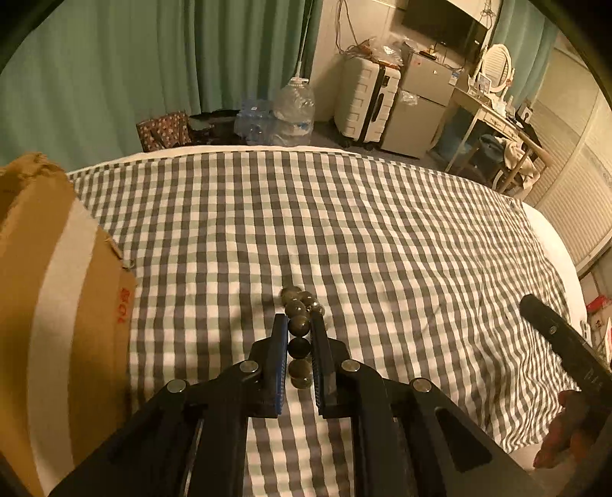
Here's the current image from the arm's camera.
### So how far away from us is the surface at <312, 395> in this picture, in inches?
5.7 in

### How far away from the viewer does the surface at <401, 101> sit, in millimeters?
1104 mm

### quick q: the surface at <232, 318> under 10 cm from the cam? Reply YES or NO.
NO

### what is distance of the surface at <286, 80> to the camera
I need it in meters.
1.339 m

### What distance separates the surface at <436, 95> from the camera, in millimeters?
1033 mm

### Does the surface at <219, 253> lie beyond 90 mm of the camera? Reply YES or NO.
YES

